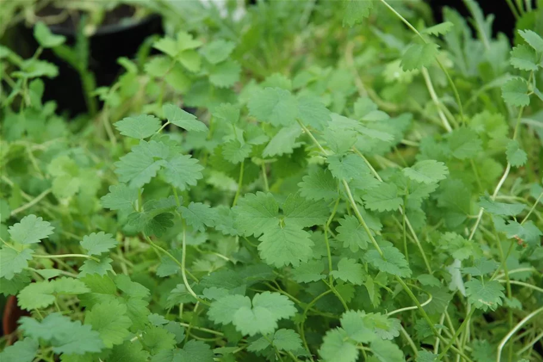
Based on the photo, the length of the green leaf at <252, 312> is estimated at 0.032 m.
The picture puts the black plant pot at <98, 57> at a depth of 0.670 m.
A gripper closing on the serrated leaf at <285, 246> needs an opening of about 0.021 m.
